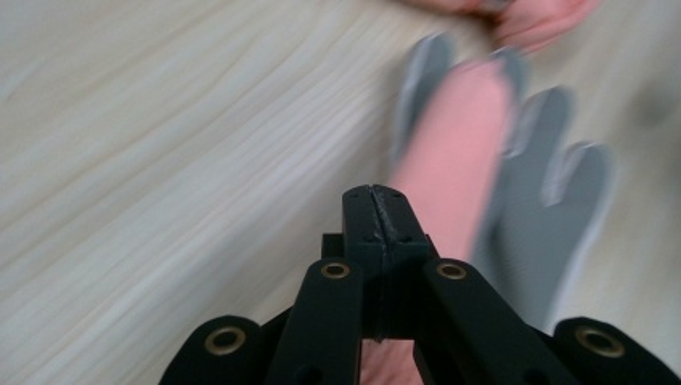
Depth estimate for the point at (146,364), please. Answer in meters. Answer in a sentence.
From where the picture was taken, the point at (146,364) is about 0.132 metres away.
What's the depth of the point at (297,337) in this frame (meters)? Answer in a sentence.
The camera sees the point at (297,337) at a depth of 0.054 metres.
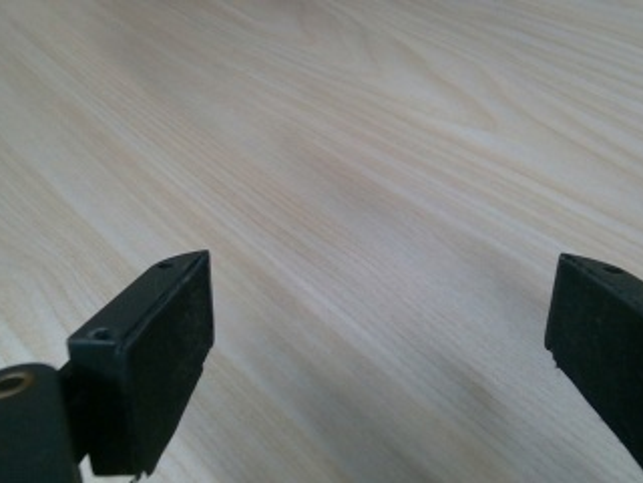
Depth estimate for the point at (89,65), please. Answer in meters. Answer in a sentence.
From where the picture was taken, the point at (89,65) is about 0.209 metres away.
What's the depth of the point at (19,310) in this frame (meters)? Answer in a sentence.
The camera sees the point at (19,310) at a depth of 0.147 metres.
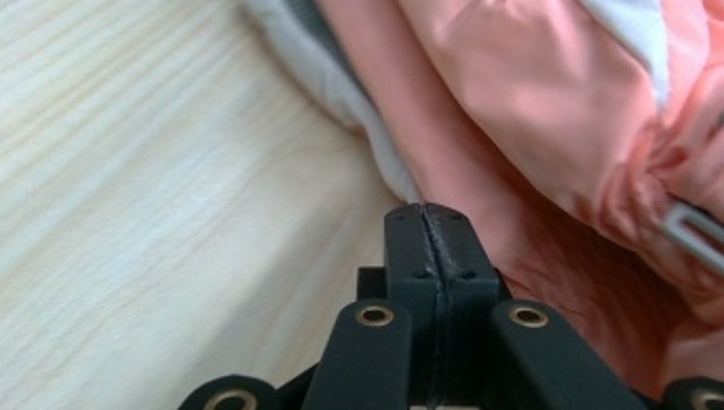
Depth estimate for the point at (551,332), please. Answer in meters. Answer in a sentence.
From where the picture was taken, the point at (551,332) is about 0.066 metres away.
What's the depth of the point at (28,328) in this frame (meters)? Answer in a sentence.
The camera sees the point at (28,328) at a depth of 0.109 metres.
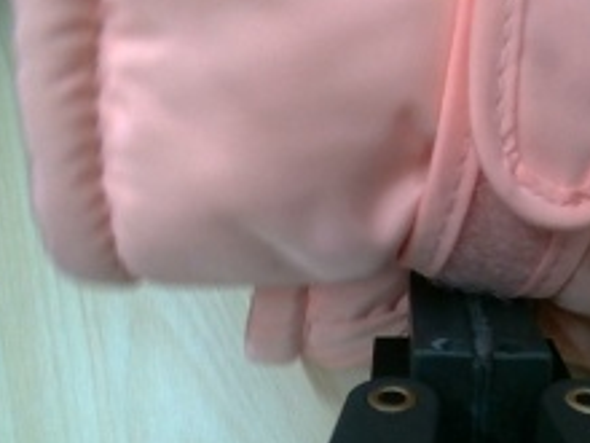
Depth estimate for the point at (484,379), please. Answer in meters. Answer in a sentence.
From where the picture was taken, the point at (484,379) is about 0.072 metres away.
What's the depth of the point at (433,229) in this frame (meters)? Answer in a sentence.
The camera sees the point at (433,229) at a depth of 0.073 metres.
